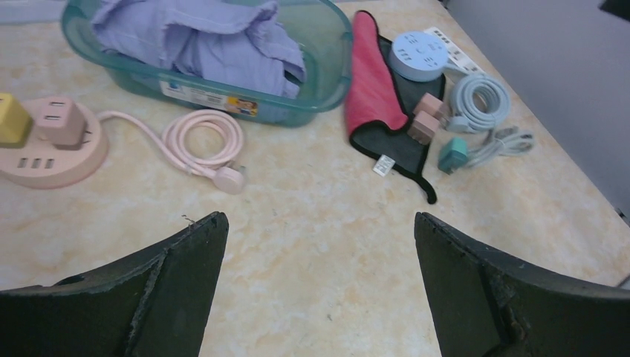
Of the round blue socket hub located at (418,53) and the yellow plug located at (16,122), the more distant from the viewpoint is the round blue socket hub.
The round blue socket hub located at (418,53) has a width of 107 mm.
The round blue socket hub located at (418,53) and the yellow plug located at (16,122) sit about 595 mm from each other.
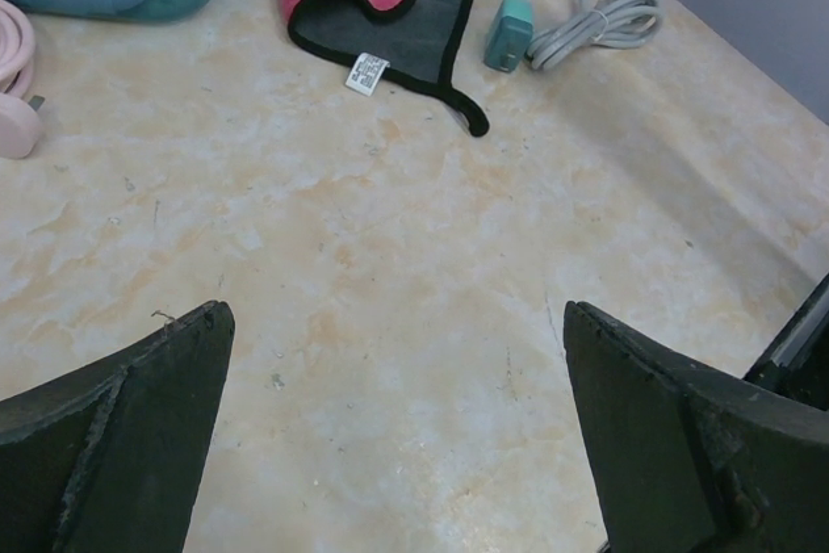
The teal plug located at (513,25) has a width of 33 mm.
